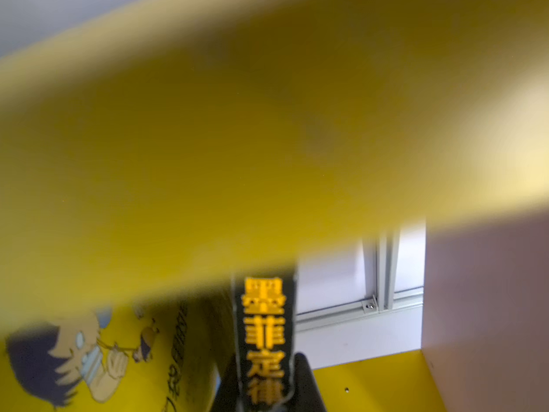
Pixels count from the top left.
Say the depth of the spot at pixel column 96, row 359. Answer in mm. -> 131
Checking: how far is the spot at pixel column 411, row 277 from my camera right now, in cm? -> 60.5
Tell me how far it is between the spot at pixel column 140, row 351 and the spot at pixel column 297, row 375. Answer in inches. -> 4.7
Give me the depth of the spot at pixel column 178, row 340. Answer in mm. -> 197
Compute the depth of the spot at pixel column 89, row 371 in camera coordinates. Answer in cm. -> 12.6
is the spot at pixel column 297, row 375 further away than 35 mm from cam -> yes
